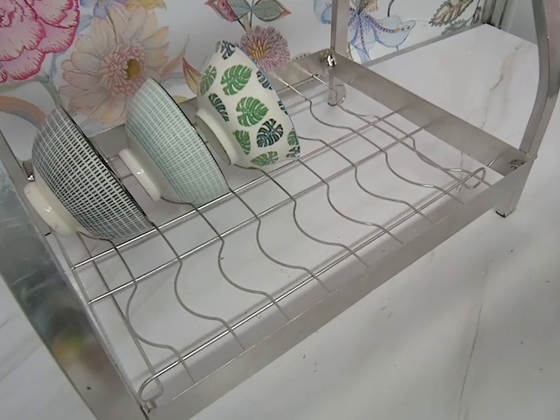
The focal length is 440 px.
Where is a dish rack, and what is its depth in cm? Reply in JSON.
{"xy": [161, 314], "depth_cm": 36.6}
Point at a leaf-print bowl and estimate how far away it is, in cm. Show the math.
Location: (243, 113)
Edges: (212, 133), (274, 87)
Size in the image = sqrt((274 - 212)^2 + (133 - 87)^2) = 77 px
Physical size ≈ 6.6 cm
Depth = focal length * physical size / size in the image = 440 * 6.6 / 77 = 37.7 cm
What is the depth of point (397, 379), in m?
0.324
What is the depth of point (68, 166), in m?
0.309
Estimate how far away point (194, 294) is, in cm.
37.9
